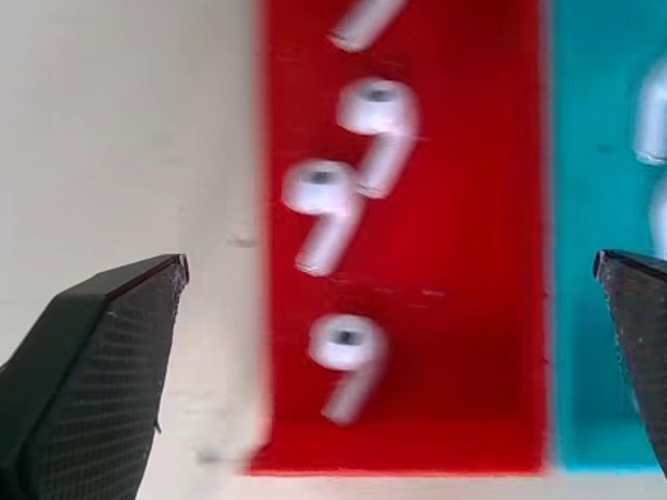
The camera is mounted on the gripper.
Relative to the camera, the surface at x=655, y=275 sits at a depth of 83 millimetres.
The surface at x=664, y=199 is at a depth of 166 millimetres.
The picture puts the surface at x=327, y=403 at a depth of 180 millimetres.
Measured point to point, the surface at x=327, y=403 and the surface at x=664, y=199 are 115 millimetres apart.
From the viewpoint of this photo, the surface at x=237, y=107 is 186 millimetres away.
The surface at x=374, y=237 lies at a distance from the surface at x=625, y=169 of about 76 millimetres.
The distance between the lens and the surface at x=625, y=169 is 169 millimetres.
